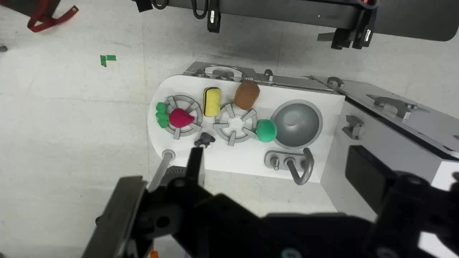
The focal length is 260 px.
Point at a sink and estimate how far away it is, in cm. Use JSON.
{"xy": [301, 123], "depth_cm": 81.3}
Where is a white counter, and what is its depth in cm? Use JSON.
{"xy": [229, 159], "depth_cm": 85.2}
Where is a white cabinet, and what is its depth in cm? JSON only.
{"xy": [383, 137], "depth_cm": 57.3}
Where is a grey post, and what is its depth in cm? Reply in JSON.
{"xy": [161, 168], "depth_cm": 79.4}
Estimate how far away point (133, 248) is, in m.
0.086
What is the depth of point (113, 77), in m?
1.230
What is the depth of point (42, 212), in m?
1.502
